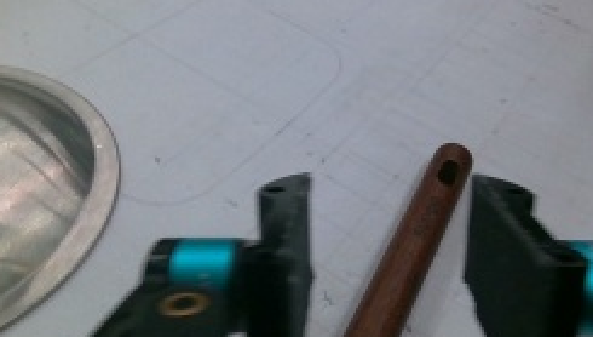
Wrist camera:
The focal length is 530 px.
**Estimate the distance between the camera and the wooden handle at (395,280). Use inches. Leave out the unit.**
7.1

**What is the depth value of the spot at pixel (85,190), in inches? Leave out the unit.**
8.4

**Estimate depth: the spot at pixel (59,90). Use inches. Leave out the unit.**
9.9

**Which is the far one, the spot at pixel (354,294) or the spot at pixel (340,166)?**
spot at pixel (340,166)

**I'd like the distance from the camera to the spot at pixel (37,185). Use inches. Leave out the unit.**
8.3

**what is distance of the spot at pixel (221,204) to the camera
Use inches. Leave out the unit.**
8.5

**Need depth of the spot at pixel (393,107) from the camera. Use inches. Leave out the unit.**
10.5

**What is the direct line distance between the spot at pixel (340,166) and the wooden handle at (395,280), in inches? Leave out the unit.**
2.8

